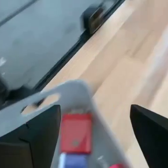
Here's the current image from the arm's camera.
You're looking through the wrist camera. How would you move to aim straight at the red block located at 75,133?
Left 17 mm; down 84 mm
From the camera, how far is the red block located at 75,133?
About 215 mm
